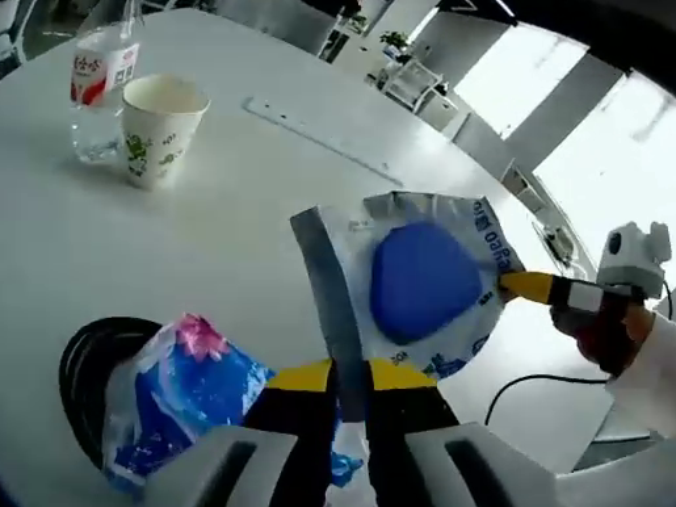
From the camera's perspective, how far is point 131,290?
0.150 meters

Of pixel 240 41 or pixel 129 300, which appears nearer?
pixel 129 300

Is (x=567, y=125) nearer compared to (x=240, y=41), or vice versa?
(x=240, y=41)

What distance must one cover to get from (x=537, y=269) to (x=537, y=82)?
10.123ft

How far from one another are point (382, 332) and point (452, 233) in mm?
105

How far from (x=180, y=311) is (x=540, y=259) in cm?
104.9

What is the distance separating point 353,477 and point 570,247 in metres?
1.585

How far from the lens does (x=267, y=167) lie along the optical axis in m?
0.298

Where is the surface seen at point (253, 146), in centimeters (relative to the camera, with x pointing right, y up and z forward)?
(-10.3, 12.8, 30.7)

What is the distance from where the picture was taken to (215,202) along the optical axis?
23.2 centimetres

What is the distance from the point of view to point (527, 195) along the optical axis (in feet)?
6.142

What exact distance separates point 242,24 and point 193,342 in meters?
0.989

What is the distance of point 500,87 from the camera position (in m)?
2.709

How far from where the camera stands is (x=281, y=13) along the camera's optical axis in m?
0.703

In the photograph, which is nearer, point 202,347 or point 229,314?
point 202,347

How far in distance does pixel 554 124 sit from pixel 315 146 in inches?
116.55

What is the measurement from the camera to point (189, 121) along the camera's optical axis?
0.544 ft

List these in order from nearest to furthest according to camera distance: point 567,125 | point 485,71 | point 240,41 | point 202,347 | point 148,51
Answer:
point 202,347
point 148,51
point 240,41
point 567,125
point 485,71

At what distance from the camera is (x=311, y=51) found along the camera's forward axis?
0.817m

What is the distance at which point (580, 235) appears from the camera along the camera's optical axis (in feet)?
5.428

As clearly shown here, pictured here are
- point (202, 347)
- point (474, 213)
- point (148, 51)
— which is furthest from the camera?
point (148, 51)

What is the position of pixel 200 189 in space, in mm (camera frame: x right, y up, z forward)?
(-128, 57, 229)

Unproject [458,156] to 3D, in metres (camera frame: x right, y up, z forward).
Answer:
(0.440, 0.350, 0.903)
